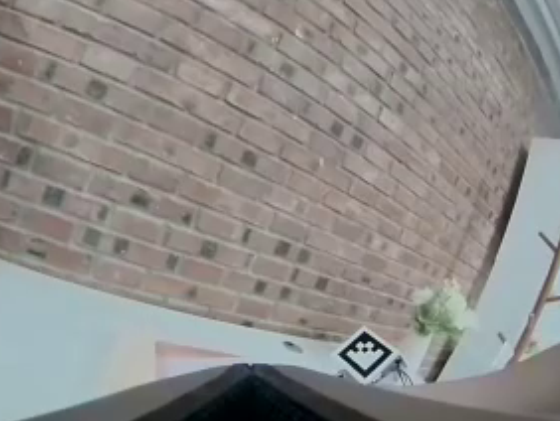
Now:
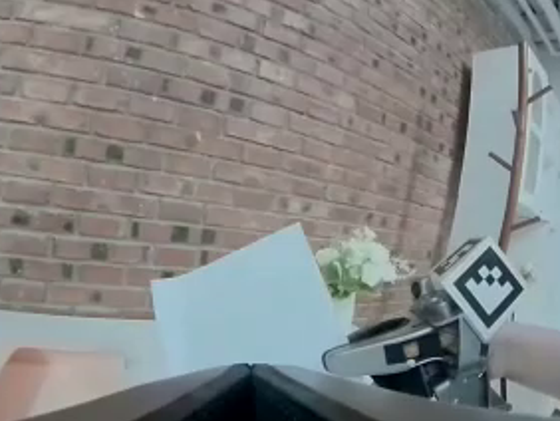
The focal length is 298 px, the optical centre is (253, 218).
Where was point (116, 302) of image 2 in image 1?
[207, 301]
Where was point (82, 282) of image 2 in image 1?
[182, 276]
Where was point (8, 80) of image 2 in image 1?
[165, 55]
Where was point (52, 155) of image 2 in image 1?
[191, 145]
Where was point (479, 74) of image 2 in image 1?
[535, 158]
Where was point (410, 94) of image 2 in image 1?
[479, 163]
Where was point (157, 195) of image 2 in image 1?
[274, 208]
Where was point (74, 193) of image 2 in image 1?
[202, 188]
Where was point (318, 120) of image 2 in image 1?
[411, 171]
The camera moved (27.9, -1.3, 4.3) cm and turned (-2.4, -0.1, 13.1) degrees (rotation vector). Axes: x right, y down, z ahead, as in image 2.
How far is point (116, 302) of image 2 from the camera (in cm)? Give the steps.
Match in image 1: (207, 301)
Lens distortion: too large to triangulate
Depth ≈ 70.3 cm
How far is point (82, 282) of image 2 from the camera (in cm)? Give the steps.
Match in image 1: (182, 276)
Lens distortion: too large to triangulate
Depth ≈ 66.1 cm
